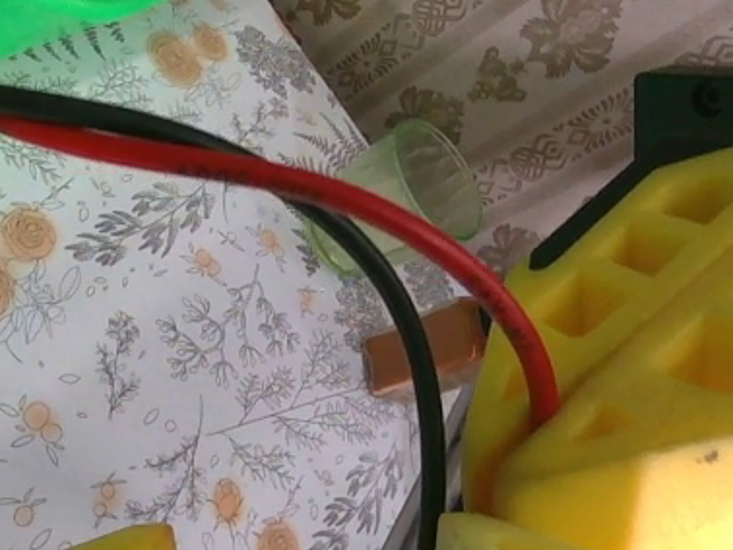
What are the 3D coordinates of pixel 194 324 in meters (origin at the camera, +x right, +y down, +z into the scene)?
(-0.093, 0.027, 0.402)

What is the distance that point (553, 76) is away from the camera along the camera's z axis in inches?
22.84

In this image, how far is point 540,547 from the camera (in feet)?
0.269

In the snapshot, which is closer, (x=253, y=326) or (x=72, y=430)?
(x=72, y=430)

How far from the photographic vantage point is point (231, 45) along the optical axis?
1.702 feet

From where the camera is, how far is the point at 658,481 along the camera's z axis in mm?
80

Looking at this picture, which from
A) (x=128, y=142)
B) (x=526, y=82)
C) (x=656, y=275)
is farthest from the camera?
(x=526, y=82)

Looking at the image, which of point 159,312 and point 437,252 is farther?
point 159,312

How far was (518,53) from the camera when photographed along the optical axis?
1.909ft

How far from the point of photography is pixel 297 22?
25.15 inches

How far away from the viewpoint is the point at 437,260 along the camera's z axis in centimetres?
8.2

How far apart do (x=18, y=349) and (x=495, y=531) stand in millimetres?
290

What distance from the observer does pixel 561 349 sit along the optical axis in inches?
3.84

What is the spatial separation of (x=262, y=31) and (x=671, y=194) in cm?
48.7

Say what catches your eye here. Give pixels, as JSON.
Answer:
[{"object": "red cable", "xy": [249, 173]}, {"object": "black cable", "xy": [425, 456]}]

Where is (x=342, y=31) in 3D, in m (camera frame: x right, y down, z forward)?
(-0.021, -0.202, 0.628)

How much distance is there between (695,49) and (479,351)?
0.271 meters

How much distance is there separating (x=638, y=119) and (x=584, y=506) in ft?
0.290
